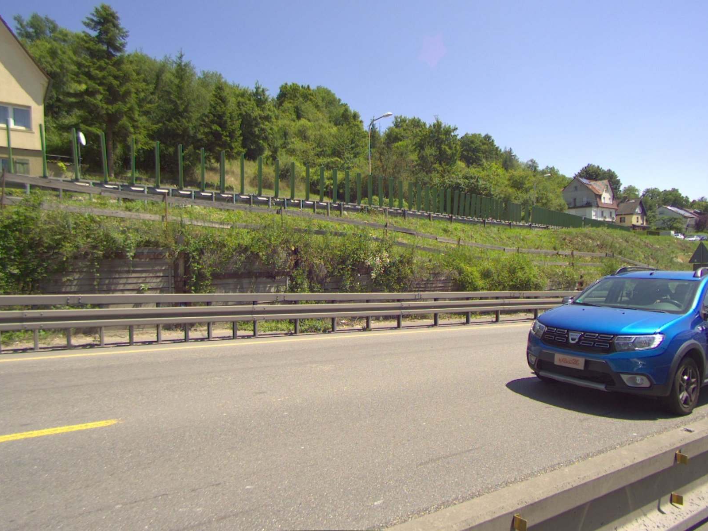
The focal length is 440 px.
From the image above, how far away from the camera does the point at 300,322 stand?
11.1m

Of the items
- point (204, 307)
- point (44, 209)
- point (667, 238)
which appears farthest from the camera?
point (667, 238)

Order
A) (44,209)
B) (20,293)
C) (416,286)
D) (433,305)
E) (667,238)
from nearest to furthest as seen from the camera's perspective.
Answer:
(20,293) → (44,209) → (433,305) → (416,286) → (667,238)

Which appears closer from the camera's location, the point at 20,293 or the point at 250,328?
the point at 20,293

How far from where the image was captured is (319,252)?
12.0 m

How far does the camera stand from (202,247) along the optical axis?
10099 millimetres

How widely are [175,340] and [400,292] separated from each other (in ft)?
18.8

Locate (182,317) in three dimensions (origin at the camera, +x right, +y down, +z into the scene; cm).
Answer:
(-335, 98, 834)

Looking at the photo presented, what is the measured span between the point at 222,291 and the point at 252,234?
7.48 ft

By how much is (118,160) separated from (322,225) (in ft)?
92.3

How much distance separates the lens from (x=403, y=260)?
13.7 m

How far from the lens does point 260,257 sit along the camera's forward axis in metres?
11.0

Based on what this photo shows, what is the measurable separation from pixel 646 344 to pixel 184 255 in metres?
8.78

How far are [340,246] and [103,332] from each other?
20.6 feet

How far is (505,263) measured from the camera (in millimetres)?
16613

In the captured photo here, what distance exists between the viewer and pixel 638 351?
5328 millimetres

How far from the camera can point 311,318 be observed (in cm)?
1106

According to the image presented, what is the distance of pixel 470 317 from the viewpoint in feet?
44.7

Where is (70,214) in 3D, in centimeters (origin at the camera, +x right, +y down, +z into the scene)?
(-596, -102, 890)

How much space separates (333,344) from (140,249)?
4.83 meters

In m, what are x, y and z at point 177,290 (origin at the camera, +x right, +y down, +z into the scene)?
(-3.53, 0.49, 8.54)

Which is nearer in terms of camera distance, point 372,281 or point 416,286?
point 372,281
